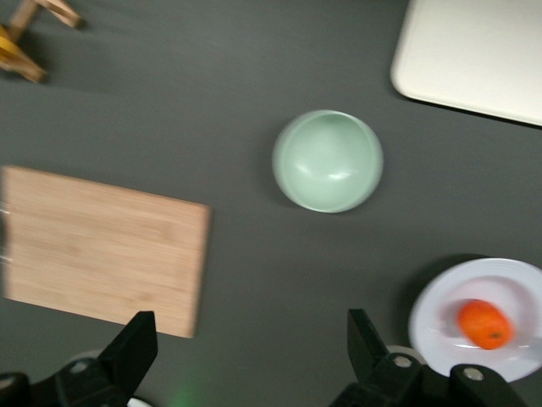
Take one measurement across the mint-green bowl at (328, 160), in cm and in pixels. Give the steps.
Physical size ~ 13.6 cm
Edges: (327, 110), (327, 212)
Size in pixels = 212 - 110 = 102 px
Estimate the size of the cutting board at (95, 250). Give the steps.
Physical size ~ 33.8 cm
Edges: (6, 232), (201, 272)
Size in pixels = sqrt((201 - 6)**2 + (272 - 232)**2) = 199 px
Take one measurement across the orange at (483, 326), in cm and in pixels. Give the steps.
Physical size ~ 6.1 cm
Edges: (471, 340), (498, 309)
Size in pixels = sqrt((498 - 471)**2 + (340 - 309)**2) = 41 px
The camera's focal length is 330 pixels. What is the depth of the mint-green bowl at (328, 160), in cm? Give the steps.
Depth = focal length * physical size / size in pixels = 330 * 13.6 / 102 = 44.0 cm
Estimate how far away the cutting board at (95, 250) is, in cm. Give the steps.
Depth = focal length * physical size / size in pixels = 330 * 33.8 / 199 = 56.1 cm
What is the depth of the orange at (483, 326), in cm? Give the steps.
Depth = focal length * physical size / size in pixels = 330 * 6.1 / 41 = 49.1 cm
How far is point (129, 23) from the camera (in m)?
0.46
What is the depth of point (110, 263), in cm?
53.9
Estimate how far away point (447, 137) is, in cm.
46.5
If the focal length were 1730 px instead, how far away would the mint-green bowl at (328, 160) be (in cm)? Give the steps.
Depth = focal length * physical size / size in pixels = 1730 * 13.6 / 102 = 230.7 cm
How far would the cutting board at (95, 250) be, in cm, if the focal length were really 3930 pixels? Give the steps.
Depth = focal length * physical size / size in pixels = 3930 * 33.8 / 199 = 667.5 cm
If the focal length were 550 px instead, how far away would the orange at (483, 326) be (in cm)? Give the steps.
Depth = focal length * physical size / size in pixels = 550 * 6.1 / 41 = 81.8 cm
